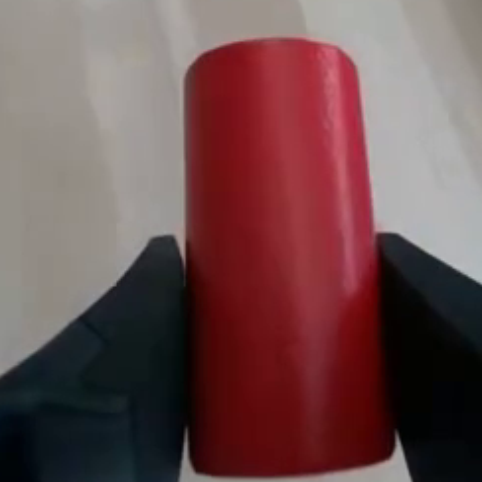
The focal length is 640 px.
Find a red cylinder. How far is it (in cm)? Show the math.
Position in the image: (287, 417)
Edge pixels: (283, 39), (291, 472)
Size in pixels = √((291 - 283)² + (472 - 39)²) = 433 px
True size ≈ 6.0 cm
Depth = focal length × true size / size in pixels = 640 × 6.0 / 433 = 8.9 cm
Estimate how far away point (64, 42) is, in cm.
24.5
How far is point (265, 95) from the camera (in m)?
0.094
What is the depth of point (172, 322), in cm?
8.3
